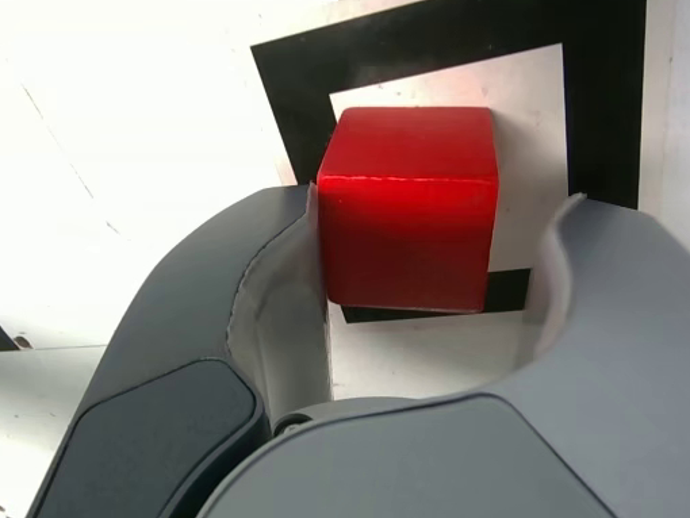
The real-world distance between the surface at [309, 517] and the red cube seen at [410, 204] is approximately 3.1in.
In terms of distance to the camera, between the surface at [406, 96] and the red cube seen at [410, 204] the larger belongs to the surface at [406, 96].
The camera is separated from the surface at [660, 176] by 5.9in.
